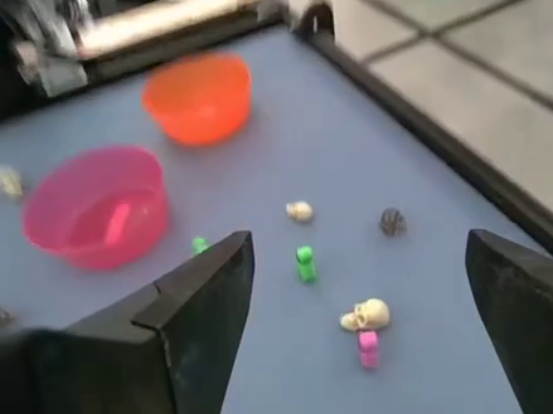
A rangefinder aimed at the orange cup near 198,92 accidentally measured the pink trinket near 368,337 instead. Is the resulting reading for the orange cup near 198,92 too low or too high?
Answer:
too low
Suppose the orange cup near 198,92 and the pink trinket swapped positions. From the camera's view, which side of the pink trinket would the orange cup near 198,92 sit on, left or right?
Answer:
right
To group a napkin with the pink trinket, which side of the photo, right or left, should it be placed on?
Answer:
right
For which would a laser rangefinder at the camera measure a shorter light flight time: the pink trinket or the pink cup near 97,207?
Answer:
the pink trinket
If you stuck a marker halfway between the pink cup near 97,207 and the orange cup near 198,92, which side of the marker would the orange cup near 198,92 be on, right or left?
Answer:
right
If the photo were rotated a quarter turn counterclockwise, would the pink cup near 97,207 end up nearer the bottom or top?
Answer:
bottom
